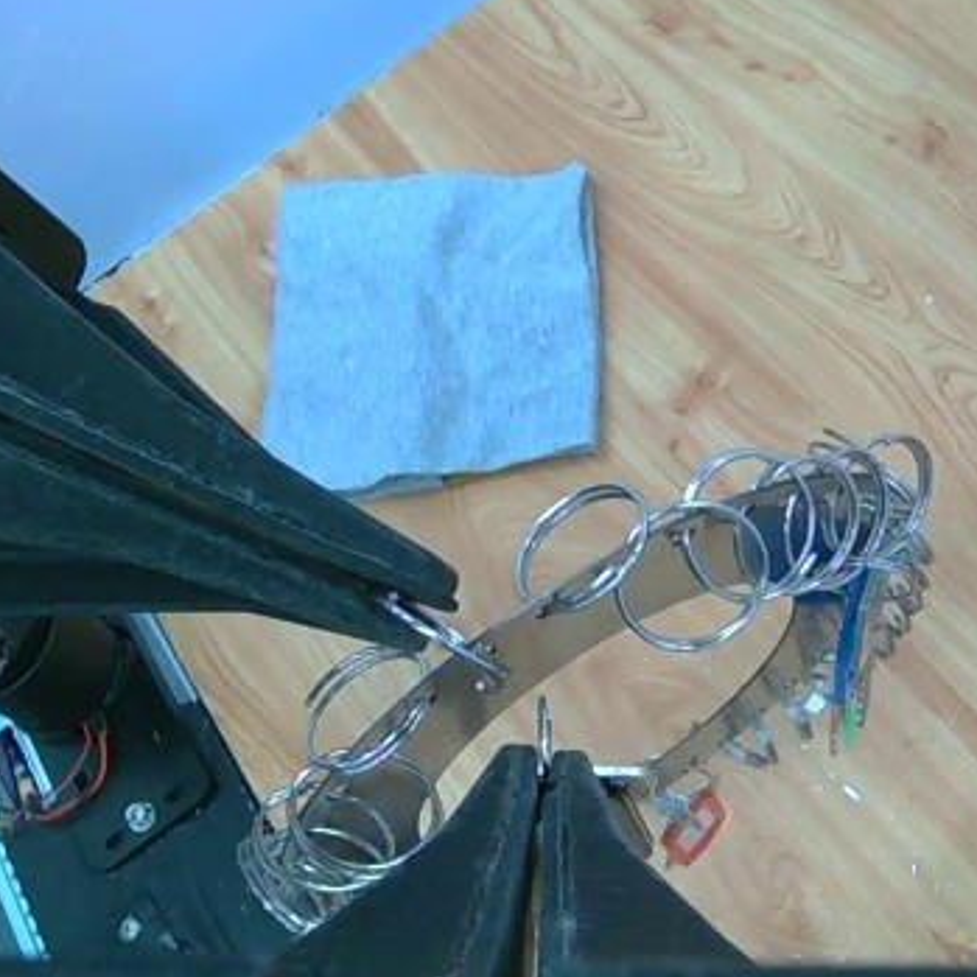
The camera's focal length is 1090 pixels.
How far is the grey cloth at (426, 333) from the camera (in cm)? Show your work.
Actual span ≈ 17.6 cm
Endpoints: (275, 342), (597, 324)
Apparent span = √((597 − 275)² + (342 − 324)²) = 323 px
Depth = focal length × actual span / apparent span = 1090 × 17.6 / 323 = 59.4 cm
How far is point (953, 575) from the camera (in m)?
0.468
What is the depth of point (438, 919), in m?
0.087
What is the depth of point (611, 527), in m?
0.516
